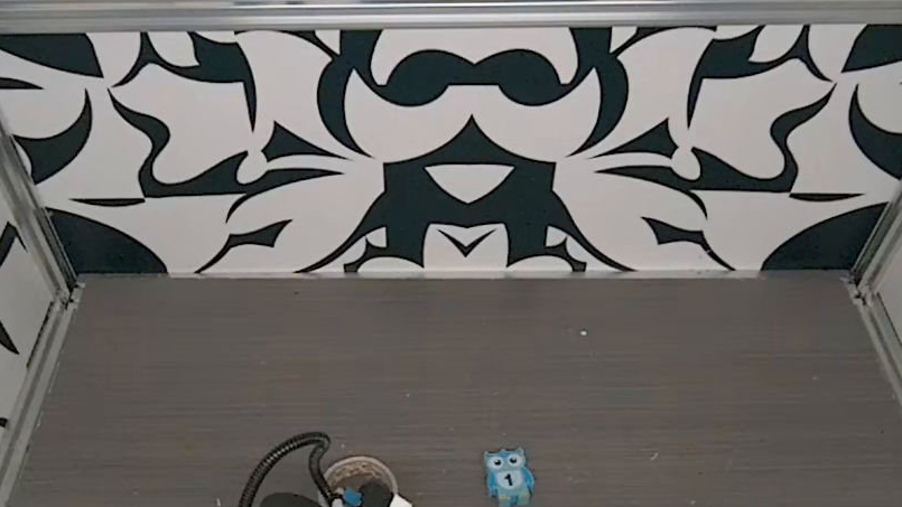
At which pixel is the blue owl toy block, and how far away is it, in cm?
(508, 473), 100.4 cm
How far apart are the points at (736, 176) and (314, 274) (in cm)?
60.8
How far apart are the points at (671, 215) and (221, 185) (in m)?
0.63
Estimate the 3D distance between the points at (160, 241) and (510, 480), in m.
0.62
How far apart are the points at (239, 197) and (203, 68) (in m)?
0.19
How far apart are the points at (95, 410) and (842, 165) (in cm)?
104.8
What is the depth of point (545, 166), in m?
1.15
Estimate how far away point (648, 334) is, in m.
1.20
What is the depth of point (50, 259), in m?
1.21
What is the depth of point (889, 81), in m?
1.04
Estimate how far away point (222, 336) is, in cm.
120.6
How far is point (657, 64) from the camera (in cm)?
102.2
